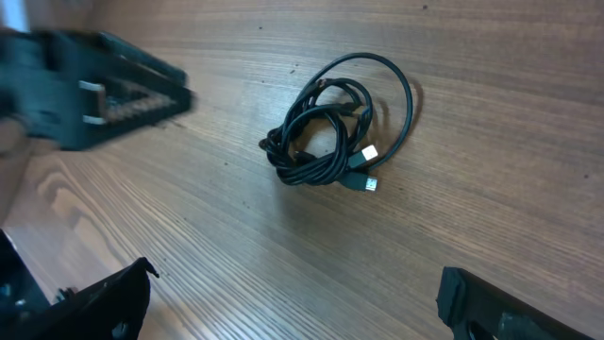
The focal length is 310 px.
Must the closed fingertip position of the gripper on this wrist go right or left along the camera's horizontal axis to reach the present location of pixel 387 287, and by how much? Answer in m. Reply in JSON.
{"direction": "right", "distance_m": 0.085}

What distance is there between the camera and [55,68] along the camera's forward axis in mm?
180

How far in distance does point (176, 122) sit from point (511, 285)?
48.9cm

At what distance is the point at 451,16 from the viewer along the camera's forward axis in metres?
0.32

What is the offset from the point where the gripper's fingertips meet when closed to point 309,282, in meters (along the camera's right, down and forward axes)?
(0.011, 0.088, 0.237)

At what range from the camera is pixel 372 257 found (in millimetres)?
305

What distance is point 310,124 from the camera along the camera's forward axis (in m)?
0.37

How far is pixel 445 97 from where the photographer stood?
301 mm

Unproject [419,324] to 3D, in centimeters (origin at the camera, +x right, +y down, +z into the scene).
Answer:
(10.8, 13.9, 27.2)

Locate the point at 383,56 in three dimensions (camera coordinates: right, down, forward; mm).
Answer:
(96, -128, 345)

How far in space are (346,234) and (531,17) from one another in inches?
10.58

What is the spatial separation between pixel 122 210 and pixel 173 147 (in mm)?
152

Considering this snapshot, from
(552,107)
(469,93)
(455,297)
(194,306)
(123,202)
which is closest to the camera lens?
(455,297)

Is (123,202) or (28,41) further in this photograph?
(123,202)

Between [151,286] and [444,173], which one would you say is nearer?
[444,173]

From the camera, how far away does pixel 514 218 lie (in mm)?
254

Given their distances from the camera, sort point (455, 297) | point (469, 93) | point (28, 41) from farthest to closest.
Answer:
point (469, 93) > point (28, 41) > point (455, 297)

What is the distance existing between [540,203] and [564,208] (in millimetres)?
16

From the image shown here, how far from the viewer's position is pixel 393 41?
1.124 ft

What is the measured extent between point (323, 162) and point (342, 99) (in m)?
0.09

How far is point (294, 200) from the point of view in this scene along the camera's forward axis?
0.36 m

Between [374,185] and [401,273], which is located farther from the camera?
[374,185]

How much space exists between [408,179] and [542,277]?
129 mm

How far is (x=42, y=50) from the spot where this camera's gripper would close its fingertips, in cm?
20.1

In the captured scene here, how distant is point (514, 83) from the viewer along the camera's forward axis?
0.900ft

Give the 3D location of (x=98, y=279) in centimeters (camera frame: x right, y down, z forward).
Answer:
(-34.6, 18.9, 52.3)

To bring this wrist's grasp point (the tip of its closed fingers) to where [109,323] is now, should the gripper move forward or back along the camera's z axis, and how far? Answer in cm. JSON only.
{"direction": "back", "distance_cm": 1.9}
